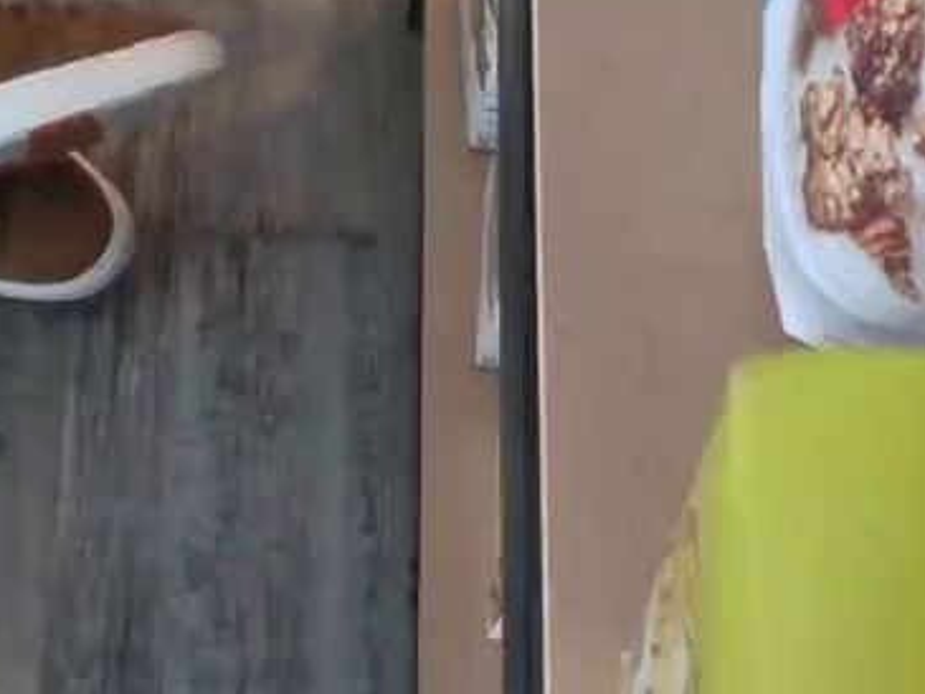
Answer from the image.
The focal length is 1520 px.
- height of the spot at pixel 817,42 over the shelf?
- around 0.040m
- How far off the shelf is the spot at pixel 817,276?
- around 0.020m
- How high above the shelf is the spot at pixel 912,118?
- around 0.062m
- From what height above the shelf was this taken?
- around 0.273m
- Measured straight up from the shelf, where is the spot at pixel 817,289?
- around 0.018m
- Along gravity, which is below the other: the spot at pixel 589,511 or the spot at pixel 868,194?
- the spot at pixel 589,511
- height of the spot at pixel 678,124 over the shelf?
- around 0.000m
